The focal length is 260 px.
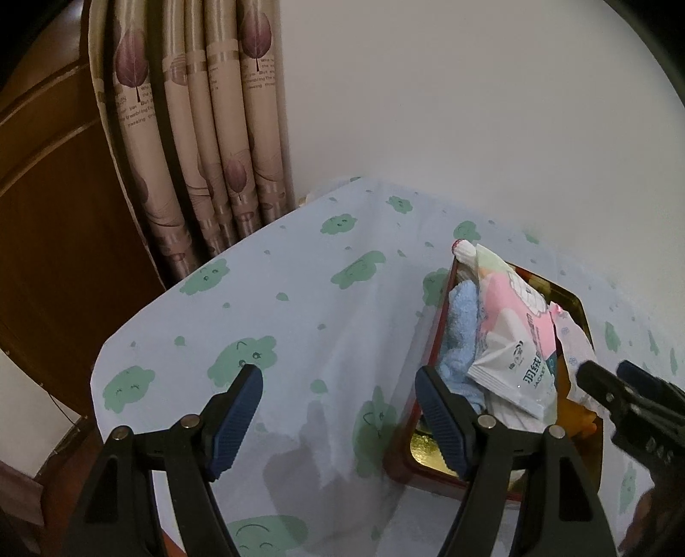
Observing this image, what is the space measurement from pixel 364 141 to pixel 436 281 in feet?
1.184

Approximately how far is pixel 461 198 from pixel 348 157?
0.849 feet

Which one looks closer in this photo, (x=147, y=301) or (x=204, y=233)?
(x=147, y=301)

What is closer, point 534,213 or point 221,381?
point 221,381

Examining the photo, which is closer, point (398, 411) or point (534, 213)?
point (398, 411)

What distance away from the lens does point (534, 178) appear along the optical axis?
0.320 meters

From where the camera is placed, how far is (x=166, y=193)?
437 millimetres

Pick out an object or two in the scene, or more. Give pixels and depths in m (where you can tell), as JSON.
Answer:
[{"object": "wooden door", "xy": [43, 214]}, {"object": "blue towel", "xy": [463, 325], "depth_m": 0.175}, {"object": "dark red outer wall", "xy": [402, 467], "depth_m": 0.121}, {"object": "floral tissue pack", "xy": [574, 338]}, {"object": "curtain", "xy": [205, 128], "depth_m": 0.440}]

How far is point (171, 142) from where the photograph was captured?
1.333 feet

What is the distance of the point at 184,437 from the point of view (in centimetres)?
6.1

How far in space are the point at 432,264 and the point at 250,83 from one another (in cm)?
55.8

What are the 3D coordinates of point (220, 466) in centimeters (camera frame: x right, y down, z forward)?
(-3.5, 5.2, 6.1)

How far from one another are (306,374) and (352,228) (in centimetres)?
23.0

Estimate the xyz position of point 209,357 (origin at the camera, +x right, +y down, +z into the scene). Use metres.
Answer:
(-0.112, 0.055, 0.205)

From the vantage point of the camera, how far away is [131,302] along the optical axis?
461mm

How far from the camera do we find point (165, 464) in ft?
0.160

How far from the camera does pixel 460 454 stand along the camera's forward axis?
0.062 m

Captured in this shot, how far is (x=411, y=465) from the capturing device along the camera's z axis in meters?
0.115
